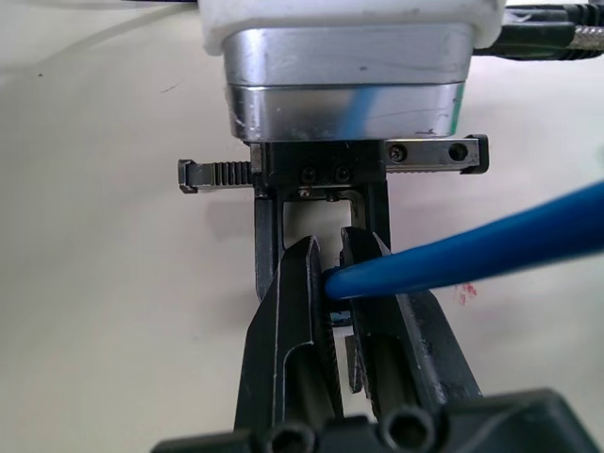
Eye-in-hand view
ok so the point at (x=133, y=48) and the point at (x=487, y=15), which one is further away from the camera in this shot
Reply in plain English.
Between the point at (x=133, y=48) and the point at (x=487, y=15), the one lying at greater depth is the point at (x=133, y=48).
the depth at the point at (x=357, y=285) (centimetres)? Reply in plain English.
The estimated depth of the point at (x=357, y=285) from the camera is 6.8 centimeters.
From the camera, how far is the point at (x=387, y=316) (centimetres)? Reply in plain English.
The distance from the camera to the point at (x=387, y=316) comes out to 6.6 centimeters.
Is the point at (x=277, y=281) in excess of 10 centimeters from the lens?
no
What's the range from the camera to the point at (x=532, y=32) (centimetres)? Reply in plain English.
From where the picture was taken, the point at (x=532, y=32) is about 9.1 centimeters away.
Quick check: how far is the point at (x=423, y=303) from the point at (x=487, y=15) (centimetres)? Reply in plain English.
The segment joining the point at (x=423, y=303) and the point at (x=487, y=15) has a length of 5.3 centimeters.
